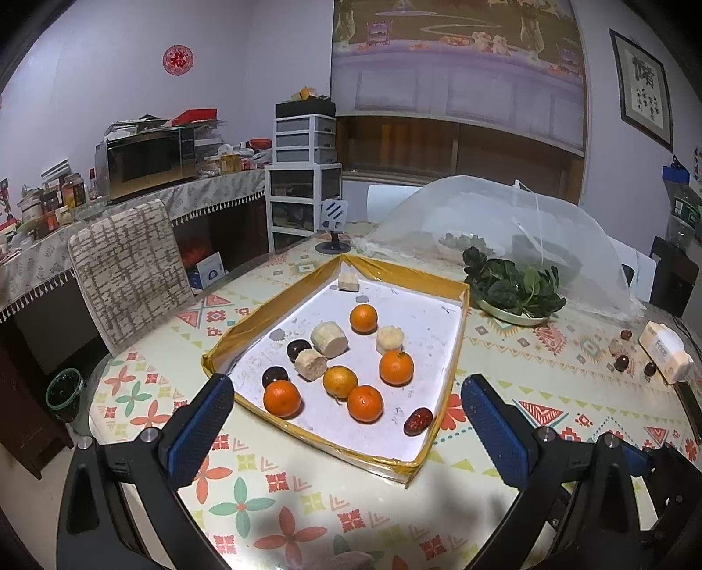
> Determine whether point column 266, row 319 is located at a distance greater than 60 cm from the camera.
No
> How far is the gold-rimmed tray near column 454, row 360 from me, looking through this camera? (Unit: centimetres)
26.3 cm
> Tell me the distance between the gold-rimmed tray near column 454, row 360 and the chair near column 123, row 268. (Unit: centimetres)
91.8 cm
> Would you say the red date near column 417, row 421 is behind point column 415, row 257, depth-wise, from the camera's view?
No
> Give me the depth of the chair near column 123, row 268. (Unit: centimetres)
63.3 cm
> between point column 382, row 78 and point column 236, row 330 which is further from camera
Point column 382, row 78
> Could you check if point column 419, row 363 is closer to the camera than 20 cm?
No
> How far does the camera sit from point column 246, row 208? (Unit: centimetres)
163.9 cm
